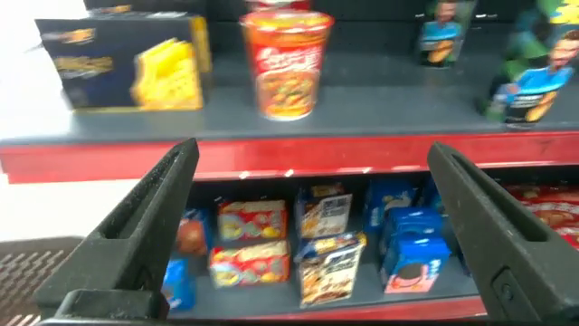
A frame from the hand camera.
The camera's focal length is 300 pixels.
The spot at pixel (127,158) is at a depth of 12.2 inches.
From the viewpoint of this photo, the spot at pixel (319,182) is 27.3 inches away.
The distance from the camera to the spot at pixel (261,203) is 26.8 inches.
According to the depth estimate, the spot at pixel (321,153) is 13.1 inches from the camera.
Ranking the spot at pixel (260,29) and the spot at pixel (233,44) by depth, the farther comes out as the spot at pixel (233,44).
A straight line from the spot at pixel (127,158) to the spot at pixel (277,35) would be 7.8 inches long.
